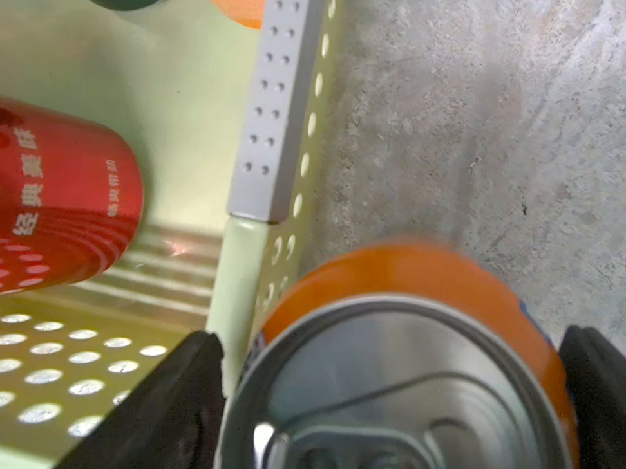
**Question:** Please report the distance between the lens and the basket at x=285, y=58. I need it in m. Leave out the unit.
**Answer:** 0.114

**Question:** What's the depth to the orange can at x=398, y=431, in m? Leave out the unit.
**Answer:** 0.070

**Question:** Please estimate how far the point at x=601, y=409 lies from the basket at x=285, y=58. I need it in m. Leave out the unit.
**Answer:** 0.100

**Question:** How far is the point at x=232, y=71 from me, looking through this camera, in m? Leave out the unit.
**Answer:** 0.198

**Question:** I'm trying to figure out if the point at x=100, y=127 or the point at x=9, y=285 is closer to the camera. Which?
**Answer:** point at x=9, y=285

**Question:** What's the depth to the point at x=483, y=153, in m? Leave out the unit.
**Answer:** 0.172

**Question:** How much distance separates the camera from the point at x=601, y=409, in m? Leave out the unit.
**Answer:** 0.069

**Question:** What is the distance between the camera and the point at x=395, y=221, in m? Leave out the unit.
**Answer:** 0.182

